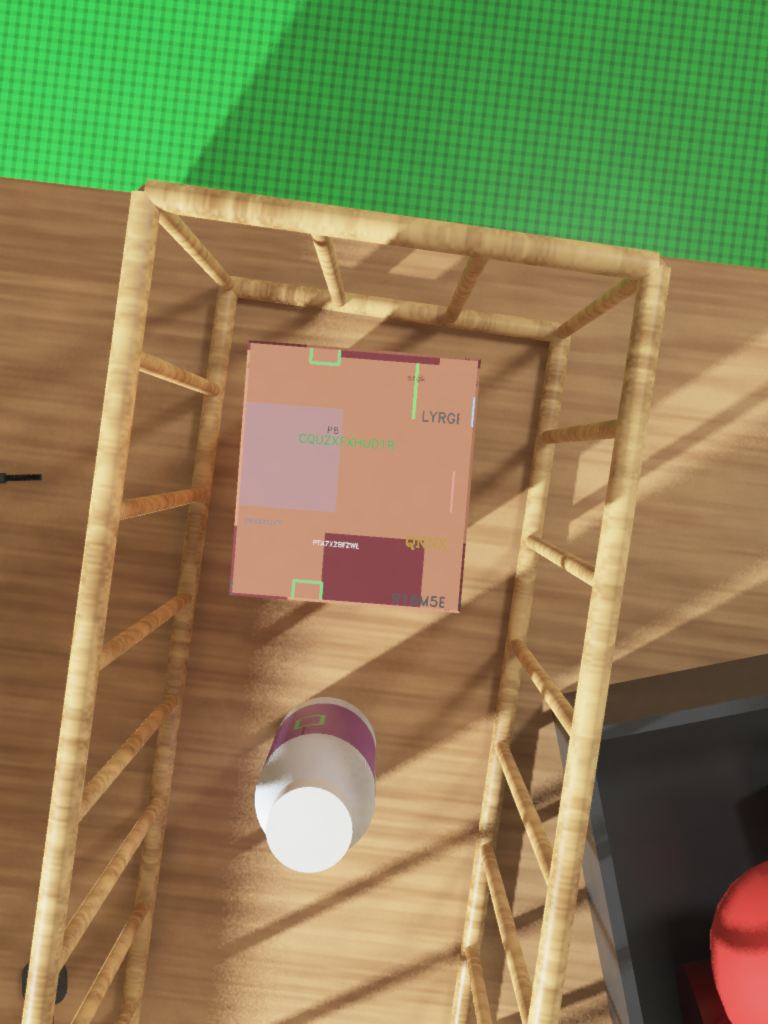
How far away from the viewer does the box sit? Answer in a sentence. It's about 34.8 cm away.
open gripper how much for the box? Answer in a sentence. I'd estimate 6.2 cm.
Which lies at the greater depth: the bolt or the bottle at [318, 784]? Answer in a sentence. It would be the bolt.
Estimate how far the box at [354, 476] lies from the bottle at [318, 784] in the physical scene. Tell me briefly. Approximately 15.0 cm.
